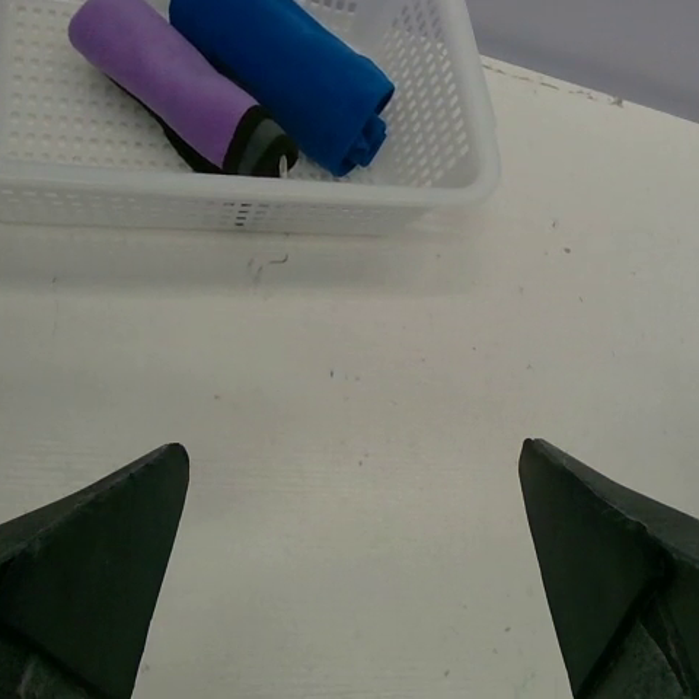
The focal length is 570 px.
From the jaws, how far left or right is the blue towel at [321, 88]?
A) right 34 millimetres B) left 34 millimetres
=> B) left 34 millimetres
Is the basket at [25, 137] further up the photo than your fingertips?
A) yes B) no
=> A) yes
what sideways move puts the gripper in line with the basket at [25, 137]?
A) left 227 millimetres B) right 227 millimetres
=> A) left 227 millimetres
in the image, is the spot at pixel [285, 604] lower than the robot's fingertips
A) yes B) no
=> A) yes
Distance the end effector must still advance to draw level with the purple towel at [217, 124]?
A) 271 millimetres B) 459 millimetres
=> A) 271 millimetres
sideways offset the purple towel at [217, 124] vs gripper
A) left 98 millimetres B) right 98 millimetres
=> A) left 98 millimetres
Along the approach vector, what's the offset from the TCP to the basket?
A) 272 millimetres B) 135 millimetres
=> A) 272 millimetres
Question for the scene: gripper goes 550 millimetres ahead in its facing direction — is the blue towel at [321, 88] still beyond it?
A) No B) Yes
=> A) No
